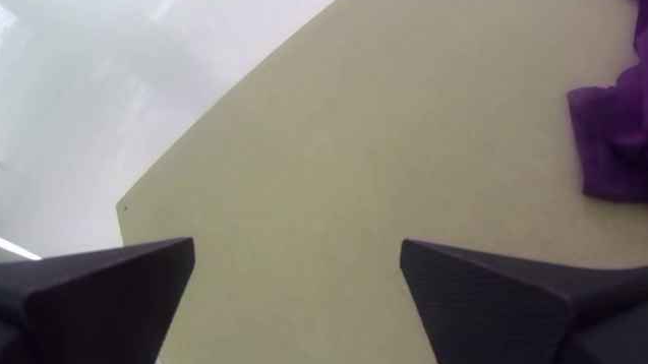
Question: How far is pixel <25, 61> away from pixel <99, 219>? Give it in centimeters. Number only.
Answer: 38.8

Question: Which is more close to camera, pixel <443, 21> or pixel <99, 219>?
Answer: pixel <443, 21>

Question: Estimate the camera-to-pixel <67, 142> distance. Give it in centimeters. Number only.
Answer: 49.8

